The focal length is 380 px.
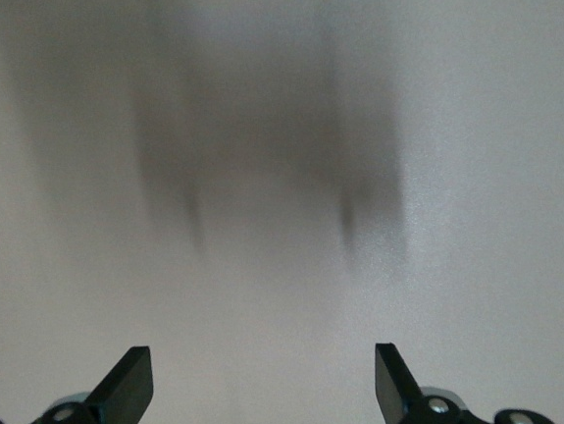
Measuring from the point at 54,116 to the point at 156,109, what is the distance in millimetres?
68

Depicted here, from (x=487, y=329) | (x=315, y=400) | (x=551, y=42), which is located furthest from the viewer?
(x=315, y=400)

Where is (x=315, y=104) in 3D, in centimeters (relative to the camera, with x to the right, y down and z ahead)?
(1.9, -6.0, 21.1)

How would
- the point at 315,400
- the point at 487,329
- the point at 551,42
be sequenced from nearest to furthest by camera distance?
the point at 551,42 → the point at 487,329 → the point at 315,400

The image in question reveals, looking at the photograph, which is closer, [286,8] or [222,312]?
[286,8]

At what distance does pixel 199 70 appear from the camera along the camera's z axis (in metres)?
0.22

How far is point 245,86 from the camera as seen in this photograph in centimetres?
21.5

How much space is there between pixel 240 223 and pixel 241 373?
0.10 metres

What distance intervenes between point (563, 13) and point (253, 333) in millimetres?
240

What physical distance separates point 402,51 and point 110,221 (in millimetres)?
202

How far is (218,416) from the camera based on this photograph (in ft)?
0.86

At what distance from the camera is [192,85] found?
220 millimetres

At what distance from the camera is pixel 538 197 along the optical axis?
0.20m

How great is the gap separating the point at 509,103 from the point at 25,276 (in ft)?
1.05

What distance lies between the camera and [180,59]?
8.57 inches

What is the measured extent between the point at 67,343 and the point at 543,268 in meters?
0.31

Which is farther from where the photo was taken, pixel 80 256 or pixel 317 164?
pixel 80 256

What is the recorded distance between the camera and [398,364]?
129 mm

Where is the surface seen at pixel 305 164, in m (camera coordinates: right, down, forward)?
(0.014, -0.027, 0.219)

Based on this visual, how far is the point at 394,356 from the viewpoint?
0.13m

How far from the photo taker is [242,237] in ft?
0.76

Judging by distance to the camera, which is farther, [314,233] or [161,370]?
[161,370]

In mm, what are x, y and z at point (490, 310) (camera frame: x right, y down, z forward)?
(120, 57, 215)
